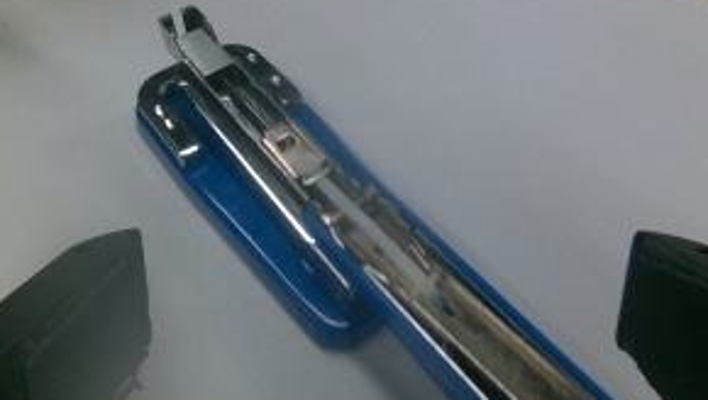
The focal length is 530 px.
Q: What's the straight distance from the spot at pixel (633, 40) over to the spot at pixel (645, 247)? I need it in cm.
A: They're about 20.1 cm apart.
Q: For the log: distance between the spot at pixel (252, 10) and the spot at pixel (286, 220)? I need it in cm.
A: approx 14.3 cm
Q: For this image, determine the depth of the spot at pixel (633, 40). I need it in cm.
A: It's about 25.1 cm away.
Q: Okay, the spot at pixel (701, 196) versus the spot at pixel (252, 10): which one's closer to the camera?
A: Pretty sure it's the spot at pixel (701, 196).
Q: Could you estimate how far the spot at pixel (296, 23) is from the camera? I need it in cm.
A: Approximately 25.7 cm.
Q: What's the distance to the spot at pixel (286, 220) from the camera position? I need it in cm.
A: About 16.4 cm.
